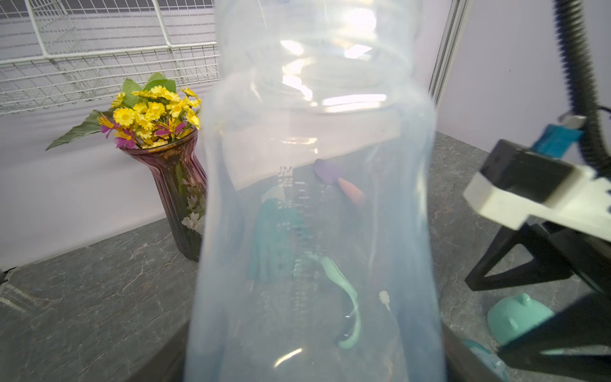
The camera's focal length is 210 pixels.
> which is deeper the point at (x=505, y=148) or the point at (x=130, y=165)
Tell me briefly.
The point at (x=130, y=165), it's more distant.
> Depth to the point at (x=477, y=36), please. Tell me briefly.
Roughly 617 mm from the viewpoint.
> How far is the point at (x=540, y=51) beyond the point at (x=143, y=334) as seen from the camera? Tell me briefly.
Close to 212 mm.
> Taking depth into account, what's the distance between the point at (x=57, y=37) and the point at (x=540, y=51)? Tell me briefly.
Looks like 952 mm.
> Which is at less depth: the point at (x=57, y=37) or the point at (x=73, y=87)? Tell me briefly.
Should be the point at (x=73, y=87).
